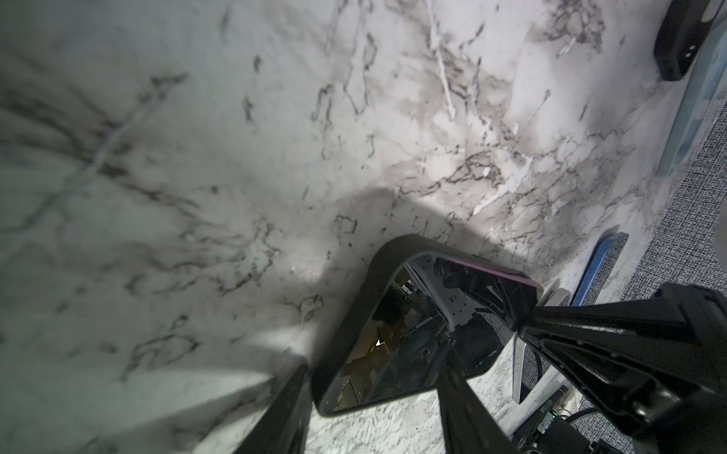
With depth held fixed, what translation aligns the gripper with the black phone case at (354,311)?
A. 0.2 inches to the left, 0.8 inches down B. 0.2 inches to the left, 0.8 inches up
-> B.
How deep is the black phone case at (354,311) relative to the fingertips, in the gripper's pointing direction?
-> 0.4 inches.
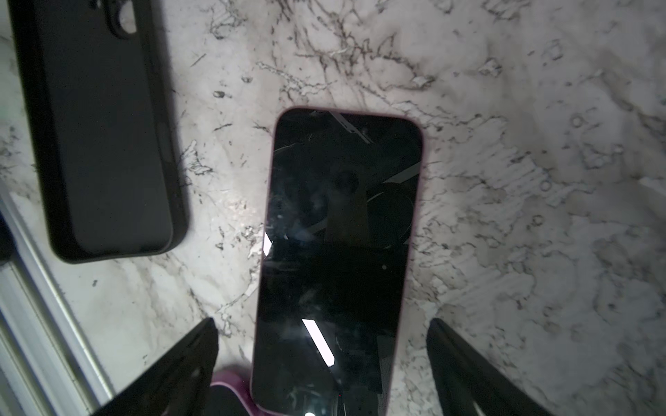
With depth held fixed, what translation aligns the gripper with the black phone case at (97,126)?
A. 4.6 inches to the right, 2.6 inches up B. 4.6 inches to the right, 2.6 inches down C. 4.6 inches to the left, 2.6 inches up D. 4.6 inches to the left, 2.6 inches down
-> C.
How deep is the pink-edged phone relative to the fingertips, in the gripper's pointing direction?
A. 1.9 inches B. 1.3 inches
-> B.
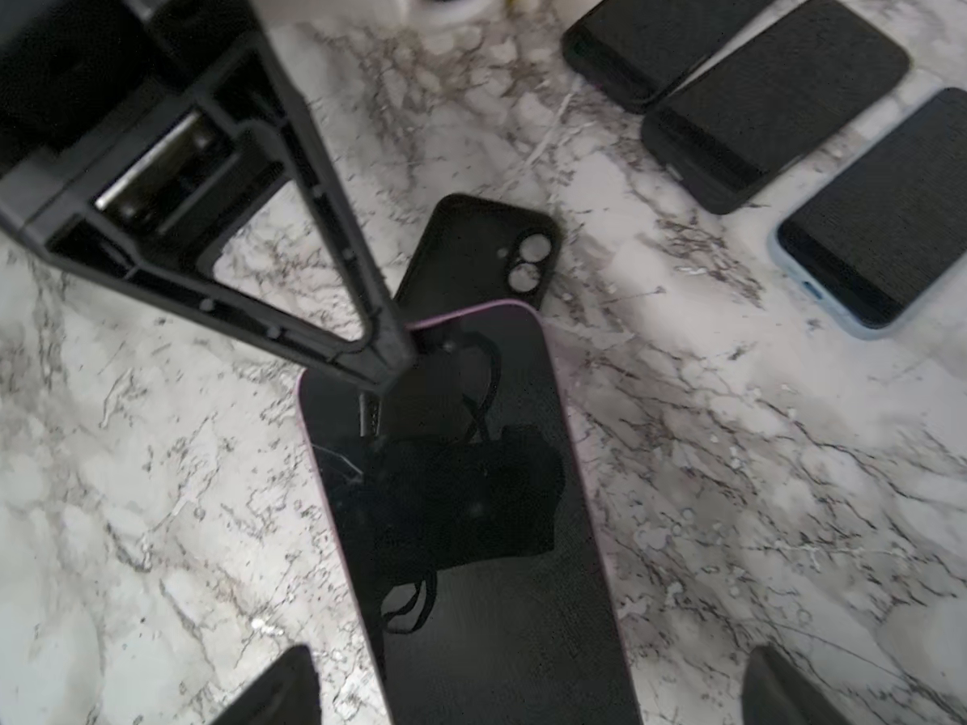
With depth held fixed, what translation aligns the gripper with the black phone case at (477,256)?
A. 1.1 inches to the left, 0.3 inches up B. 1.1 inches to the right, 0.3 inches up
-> A.
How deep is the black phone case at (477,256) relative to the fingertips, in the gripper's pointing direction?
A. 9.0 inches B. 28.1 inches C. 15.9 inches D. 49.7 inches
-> A.
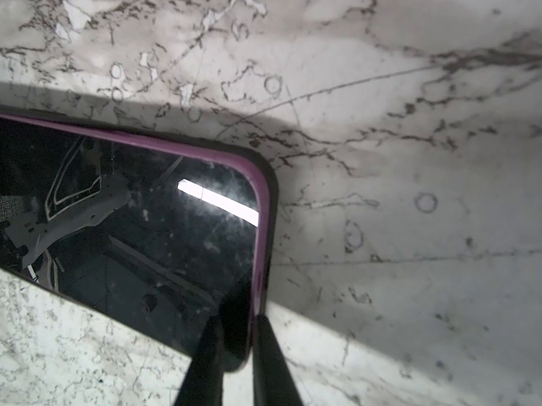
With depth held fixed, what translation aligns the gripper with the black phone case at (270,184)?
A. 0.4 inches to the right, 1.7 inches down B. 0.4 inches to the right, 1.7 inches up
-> B.
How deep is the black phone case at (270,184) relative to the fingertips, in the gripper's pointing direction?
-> 0.6 inches.
